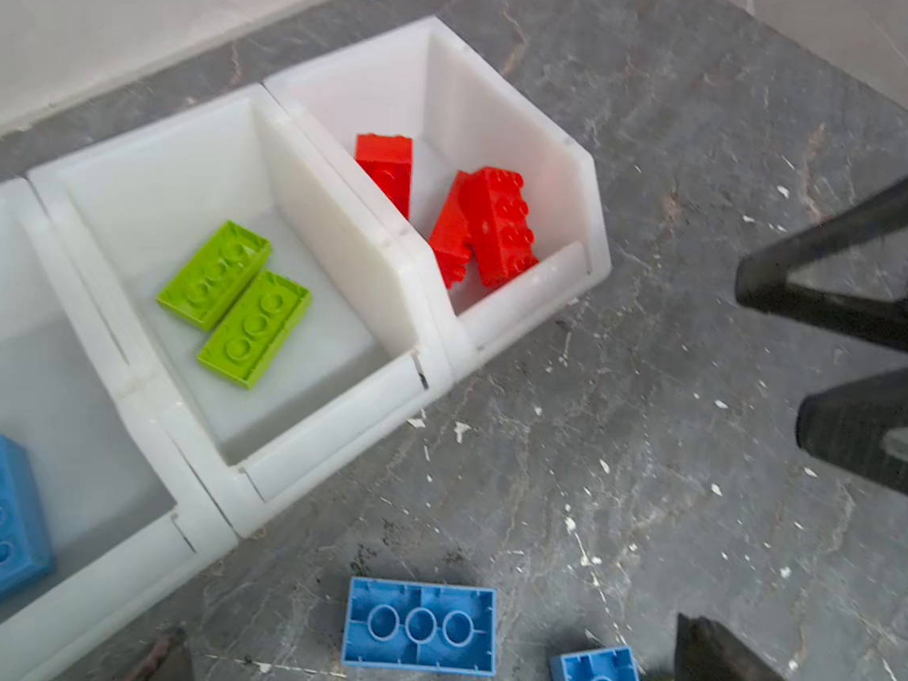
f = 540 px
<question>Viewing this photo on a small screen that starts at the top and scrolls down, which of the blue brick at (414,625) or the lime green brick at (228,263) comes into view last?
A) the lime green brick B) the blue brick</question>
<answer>B</answer>
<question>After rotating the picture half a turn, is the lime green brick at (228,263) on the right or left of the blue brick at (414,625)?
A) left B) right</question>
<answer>B</answer>
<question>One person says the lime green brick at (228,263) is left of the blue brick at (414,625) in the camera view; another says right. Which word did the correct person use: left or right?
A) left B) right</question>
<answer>A</answer>
